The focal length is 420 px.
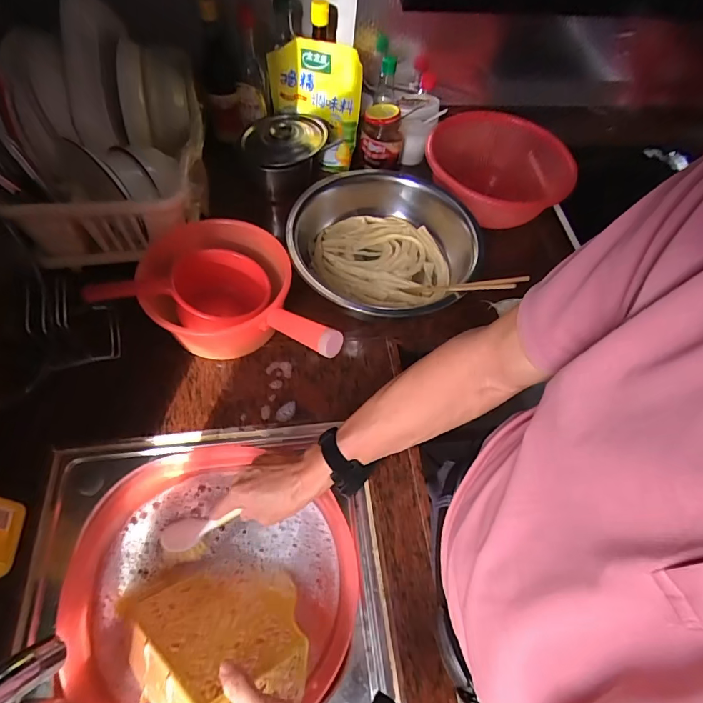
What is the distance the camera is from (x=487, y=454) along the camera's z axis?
41.1 centimetres

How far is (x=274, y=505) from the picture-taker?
0.483 meters

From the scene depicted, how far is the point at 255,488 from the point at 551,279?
0.379 m

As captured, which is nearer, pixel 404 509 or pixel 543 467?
pixel 543 467

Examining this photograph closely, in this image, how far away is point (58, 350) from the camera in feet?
1.974

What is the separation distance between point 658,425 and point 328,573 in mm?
469

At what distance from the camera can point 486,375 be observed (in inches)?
15.83

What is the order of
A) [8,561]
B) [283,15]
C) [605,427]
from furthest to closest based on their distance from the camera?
[283,15]
[8,561]
[605,427]

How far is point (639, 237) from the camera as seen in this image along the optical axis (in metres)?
0.262

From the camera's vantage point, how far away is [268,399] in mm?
629

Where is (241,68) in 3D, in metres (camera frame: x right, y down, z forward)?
(-0.218, -0.557, 0.821)

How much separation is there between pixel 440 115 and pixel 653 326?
808mm

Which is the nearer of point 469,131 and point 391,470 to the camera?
point 391,470

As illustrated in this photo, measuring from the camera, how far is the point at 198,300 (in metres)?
0.688

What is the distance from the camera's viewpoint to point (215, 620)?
1.581 ft

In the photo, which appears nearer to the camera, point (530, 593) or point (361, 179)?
point (530, 593)

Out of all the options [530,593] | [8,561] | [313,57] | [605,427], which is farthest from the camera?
[313,57]

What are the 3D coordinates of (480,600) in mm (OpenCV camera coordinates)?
(98, 189, 316)

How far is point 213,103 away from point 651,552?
0.979 m

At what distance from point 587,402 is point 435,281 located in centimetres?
50.8

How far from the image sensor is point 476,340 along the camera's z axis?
1.333 feet

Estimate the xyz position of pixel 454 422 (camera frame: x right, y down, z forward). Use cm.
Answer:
(11.0, 7.6, 44.6)

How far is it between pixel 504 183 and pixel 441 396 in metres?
0.670
